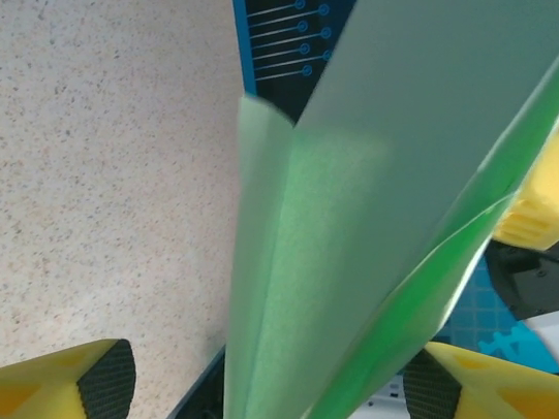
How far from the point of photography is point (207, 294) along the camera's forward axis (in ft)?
1.64

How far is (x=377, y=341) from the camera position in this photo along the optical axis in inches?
3.08

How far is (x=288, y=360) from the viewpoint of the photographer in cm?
7.8

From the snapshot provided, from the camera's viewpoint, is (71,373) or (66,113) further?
(66,113)

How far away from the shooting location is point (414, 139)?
0.291 feet

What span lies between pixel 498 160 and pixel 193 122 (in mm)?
451

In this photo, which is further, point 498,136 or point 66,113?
point 66,113

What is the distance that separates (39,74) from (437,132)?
0.30 metres

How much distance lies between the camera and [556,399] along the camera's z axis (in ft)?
0.22

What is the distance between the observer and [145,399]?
14.70 inches

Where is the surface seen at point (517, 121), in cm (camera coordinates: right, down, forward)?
(4.6, -1.7, 7.9)

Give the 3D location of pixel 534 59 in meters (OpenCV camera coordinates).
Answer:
(0.049, -0.029, 0.079)

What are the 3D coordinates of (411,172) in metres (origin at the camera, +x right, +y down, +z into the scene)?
(0.028, -0.008, 0.087)

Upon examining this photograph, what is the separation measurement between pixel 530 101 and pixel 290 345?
66 mm

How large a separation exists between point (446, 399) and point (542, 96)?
5.9 centimetres

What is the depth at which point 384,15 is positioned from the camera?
101mm

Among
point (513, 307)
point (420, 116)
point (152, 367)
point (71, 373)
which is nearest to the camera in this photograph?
point (71, 373)

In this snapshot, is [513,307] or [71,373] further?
[513,307]

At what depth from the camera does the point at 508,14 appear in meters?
0.08

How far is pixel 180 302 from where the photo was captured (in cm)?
44.1

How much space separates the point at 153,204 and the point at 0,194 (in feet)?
0.54

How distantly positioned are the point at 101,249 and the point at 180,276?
126mm

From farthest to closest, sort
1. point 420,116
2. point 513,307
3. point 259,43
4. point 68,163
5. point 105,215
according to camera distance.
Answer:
point 259,43
point 105,215
point 68,163
point 513,307
point 420,116
